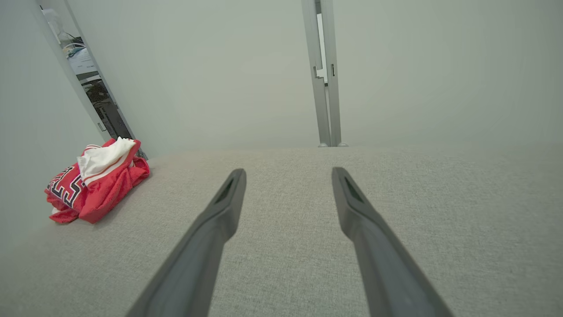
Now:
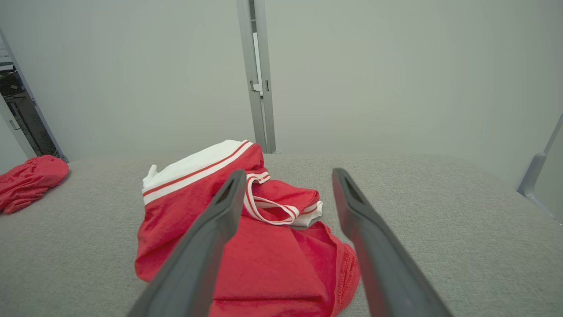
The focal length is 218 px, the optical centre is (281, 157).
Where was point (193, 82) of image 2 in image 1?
[254, 75]
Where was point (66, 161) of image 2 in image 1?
[145, 158]
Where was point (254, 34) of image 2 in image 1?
[318, 16]
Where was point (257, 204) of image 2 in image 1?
hidden
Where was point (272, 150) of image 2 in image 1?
[337, 142]
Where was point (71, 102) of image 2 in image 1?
[146, 103]
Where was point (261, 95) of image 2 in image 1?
[325, 82]
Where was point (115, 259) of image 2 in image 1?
hidden
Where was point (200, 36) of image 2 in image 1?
[260, 25]
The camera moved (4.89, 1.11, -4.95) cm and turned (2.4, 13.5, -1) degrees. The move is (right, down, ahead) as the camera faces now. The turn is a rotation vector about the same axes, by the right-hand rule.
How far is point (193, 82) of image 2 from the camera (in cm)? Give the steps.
In image 1: (254, 75)
Lens distortion: small
With the camera's turn undone = (254, 75) rotated by (-2.4, -13.5, 1) degrees = (202, 80)
Disparity in x = 202 - 193 = 9 px, too small to triangulate
Depth by eye: about 75.3 cm
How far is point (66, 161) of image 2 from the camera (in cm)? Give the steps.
In image 1: (145, 158)
Lens distortion: too large to triangulate
Depth by eye: about 99.2 cm
